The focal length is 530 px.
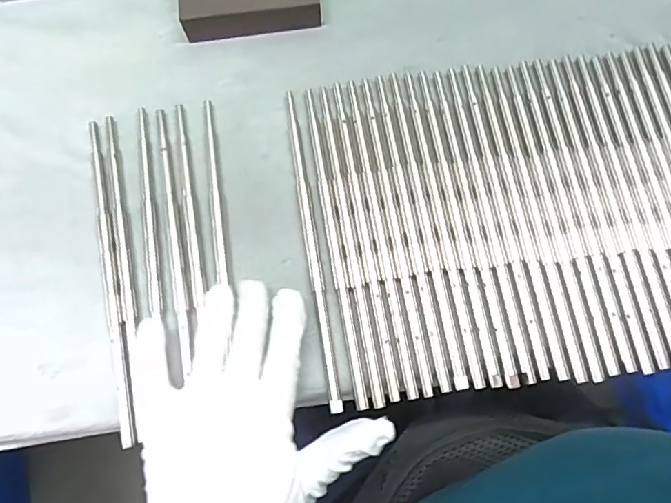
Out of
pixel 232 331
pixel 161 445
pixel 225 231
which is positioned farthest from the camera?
pixel 225 231

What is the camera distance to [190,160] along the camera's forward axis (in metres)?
0.358

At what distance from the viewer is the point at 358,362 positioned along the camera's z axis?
0.320 m

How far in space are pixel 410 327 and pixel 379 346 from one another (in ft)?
0.073

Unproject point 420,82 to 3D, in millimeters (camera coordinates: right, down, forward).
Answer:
(59, -117, 368)

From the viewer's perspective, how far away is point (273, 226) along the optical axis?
0.344 metres

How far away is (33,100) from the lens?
368 mm

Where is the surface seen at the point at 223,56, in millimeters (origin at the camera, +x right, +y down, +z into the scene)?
(-80, -139, 379)

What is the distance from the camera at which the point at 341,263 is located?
1.093 ft

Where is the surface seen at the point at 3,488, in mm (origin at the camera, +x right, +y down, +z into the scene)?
(-560, 400, 896)

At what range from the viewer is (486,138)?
1.164ft

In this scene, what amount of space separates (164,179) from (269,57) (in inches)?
4.54

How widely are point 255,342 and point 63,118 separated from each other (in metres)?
0.208

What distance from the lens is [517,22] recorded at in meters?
0.378

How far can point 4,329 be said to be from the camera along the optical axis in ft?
1.092

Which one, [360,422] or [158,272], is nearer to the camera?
[360,422]

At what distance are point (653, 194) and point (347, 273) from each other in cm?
20.1

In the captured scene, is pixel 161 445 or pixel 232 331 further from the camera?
pixel 232 331

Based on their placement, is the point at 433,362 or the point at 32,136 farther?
the point at 32,136

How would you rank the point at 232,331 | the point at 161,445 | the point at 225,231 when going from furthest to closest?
the point at 225,231 > the point at 232,331 > the point at 161,445

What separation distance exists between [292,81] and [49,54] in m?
0.175

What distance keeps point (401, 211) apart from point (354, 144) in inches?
2.22

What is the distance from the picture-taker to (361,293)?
1.078ft
